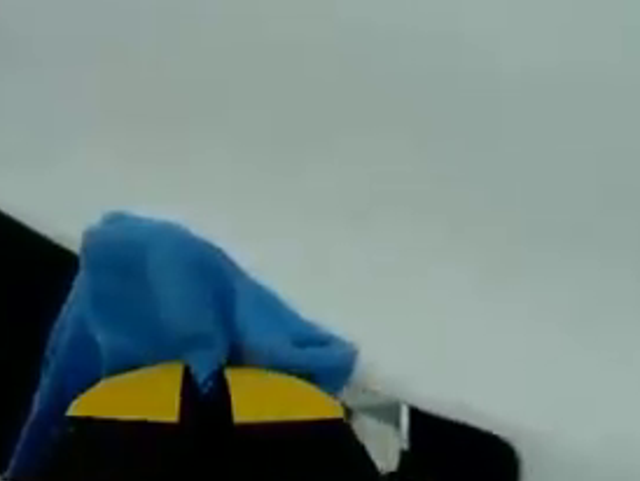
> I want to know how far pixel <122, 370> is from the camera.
about 110 millimetres
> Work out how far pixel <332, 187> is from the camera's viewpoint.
about 155 millimetres
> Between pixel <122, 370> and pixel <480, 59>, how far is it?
about 153 millimetres
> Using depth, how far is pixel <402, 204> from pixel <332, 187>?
about 23 millimetres
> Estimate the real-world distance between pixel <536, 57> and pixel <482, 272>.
about 84 millimetres
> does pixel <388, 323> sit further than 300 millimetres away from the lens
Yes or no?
no
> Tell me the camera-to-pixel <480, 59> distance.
about 166 millimetres
